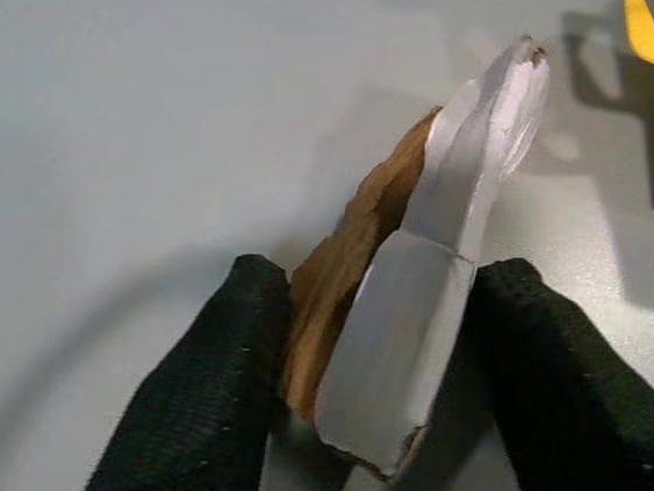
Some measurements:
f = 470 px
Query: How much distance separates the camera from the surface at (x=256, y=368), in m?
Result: 0.069 m
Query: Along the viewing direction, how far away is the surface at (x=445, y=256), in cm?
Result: 8.7 cm
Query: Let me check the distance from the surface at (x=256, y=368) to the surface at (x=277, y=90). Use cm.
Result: 8.1 cm
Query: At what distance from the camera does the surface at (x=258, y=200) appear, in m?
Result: 0.116 m
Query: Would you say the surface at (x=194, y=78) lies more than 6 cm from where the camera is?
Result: yep
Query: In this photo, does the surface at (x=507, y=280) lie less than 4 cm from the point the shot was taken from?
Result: nope
